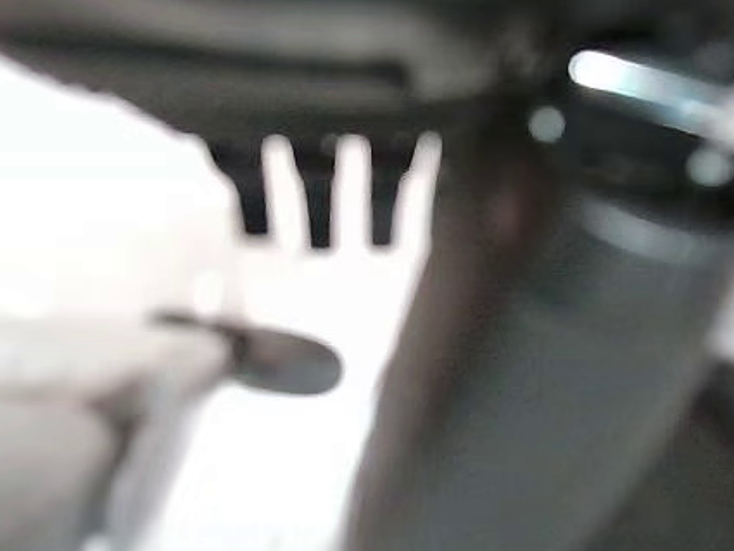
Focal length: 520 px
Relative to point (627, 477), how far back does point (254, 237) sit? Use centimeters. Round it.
Point (254, 237) is farther by 8cm.
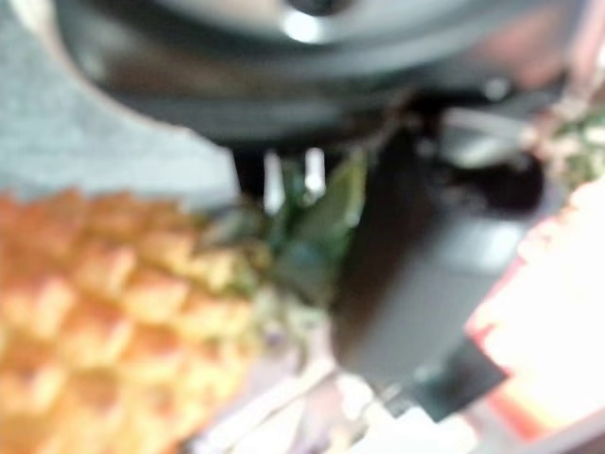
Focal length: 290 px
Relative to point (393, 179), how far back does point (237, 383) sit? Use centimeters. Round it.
Point (237, 383) is farther by 3cm.
